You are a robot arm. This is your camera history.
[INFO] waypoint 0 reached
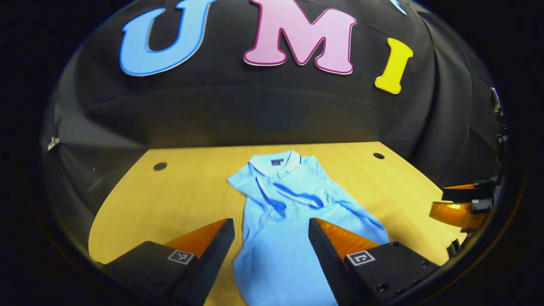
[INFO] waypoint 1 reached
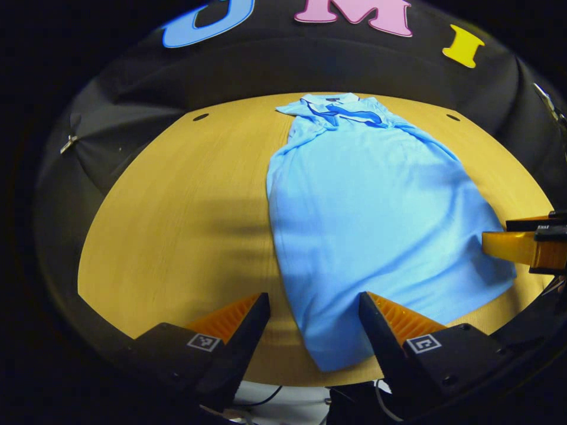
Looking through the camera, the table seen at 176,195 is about 250 millimeters away.
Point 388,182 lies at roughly 201 millimeters from the camera.
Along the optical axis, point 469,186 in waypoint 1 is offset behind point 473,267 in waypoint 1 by 57 millimeters.
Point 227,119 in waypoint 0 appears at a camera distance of 473 millimeters.
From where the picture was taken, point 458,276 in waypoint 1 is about 112 millimeters away.
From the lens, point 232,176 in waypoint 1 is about 251 millimeters away.
